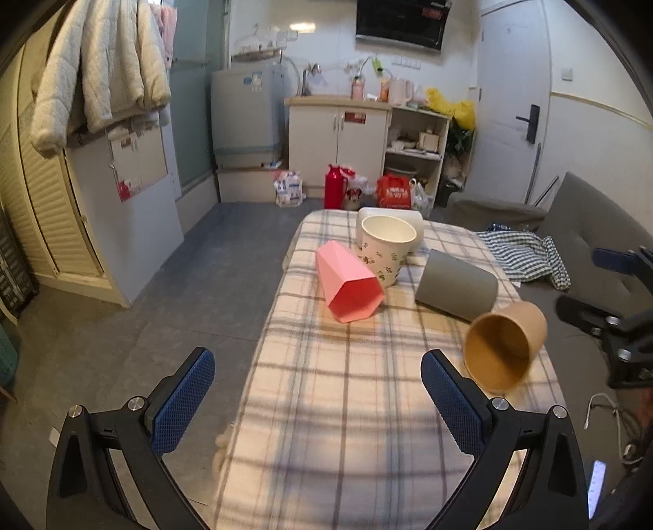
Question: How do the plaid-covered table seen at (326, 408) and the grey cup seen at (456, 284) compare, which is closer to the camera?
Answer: plaid-covered table

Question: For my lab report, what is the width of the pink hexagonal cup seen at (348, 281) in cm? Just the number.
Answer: 5.7

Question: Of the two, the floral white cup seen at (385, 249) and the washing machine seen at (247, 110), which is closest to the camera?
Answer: floral white cup

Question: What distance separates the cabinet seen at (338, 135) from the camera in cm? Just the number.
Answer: 157.0

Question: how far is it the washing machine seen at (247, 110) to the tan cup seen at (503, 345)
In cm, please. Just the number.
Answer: 183.6

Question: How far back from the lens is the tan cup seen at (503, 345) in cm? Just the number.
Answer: 25.0

